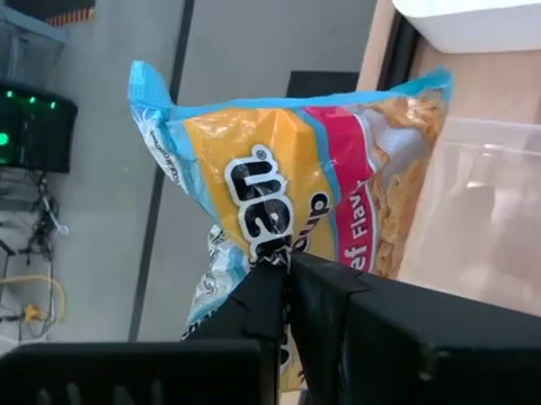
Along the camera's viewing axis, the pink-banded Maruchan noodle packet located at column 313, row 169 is 0.110 m out.
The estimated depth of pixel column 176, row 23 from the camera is 1.797 m.
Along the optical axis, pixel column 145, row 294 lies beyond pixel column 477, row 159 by 1.520 m.
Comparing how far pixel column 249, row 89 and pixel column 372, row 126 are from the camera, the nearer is pixel column 372, row 126.
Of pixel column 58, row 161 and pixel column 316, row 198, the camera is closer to pixel column 316, row 198.
